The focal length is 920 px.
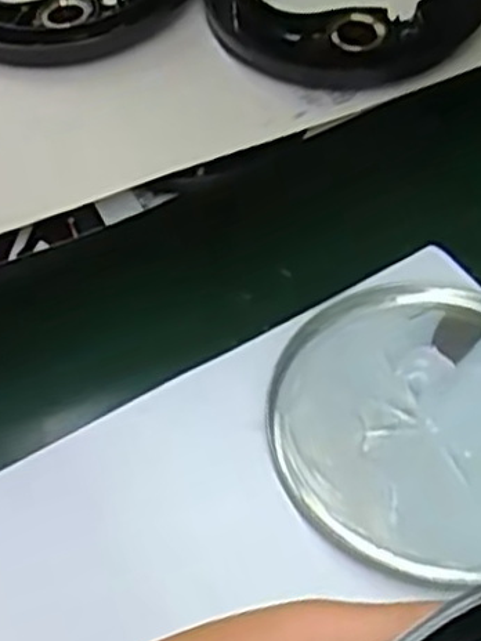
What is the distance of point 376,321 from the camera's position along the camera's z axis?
16.20 inches

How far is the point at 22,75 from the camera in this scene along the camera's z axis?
412 mm

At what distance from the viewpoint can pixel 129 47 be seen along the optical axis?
0.419 meters

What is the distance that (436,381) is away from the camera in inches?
15.44

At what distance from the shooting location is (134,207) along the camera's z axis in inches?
15.52

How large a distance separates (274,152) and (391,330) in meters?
0.092

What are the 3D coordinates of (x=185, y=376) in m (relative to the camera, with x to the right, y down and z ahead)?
(-0.024, 0.024, 0.399)

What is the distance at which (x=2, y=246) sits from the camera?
1.219ft

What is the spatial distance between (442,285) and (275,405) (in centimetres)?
9.6

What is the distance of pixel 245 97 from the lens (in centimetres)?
39.8

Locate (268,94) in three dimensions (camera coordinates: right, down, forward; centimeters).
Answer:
(1.3, -10.0, 40.2)

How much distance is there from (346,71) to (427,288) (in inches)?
4.07

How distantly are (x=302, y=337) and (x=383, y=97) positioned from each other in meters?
0.112

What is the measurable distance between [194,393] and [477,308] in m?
0.129

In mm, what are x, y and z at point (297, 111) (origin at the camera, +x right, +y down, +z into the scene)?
(25, -92, 401)

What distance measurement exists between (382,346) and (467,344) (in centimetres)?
3.5

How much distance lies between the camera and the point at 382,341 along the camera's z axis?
0.404 m

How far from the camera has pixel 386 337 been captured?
40.5 centimetres
